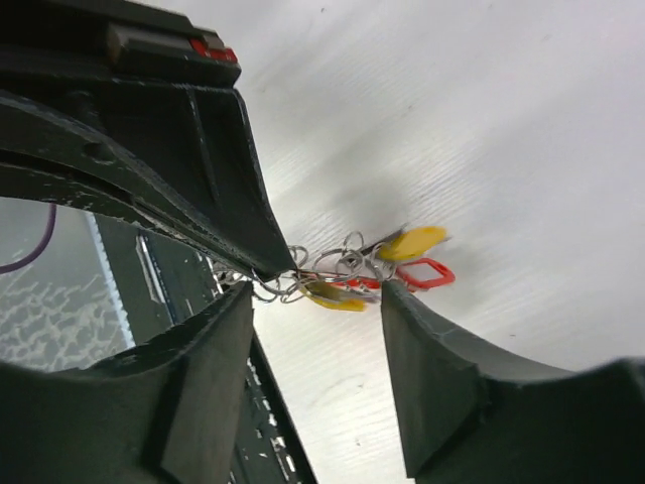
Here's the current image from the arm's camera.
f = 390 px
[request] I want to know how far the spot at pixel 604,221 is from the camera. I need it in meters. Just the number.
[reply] 0.223
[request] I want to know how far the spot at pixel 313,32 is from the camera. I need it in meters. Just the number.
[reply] 0.315
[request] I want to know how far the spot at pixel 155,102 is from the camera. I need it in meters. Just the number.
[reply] 0.144
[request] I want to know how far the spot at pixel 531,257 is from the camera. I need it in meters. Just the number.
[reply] 0.237
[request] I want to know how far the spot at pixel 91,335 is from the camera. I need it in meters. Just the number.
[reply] 0.401
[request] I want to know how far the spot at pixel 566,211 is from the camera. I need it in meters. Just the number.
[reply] 0.231
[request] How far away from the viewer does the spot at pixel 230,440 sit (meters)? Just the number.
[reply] 0.112
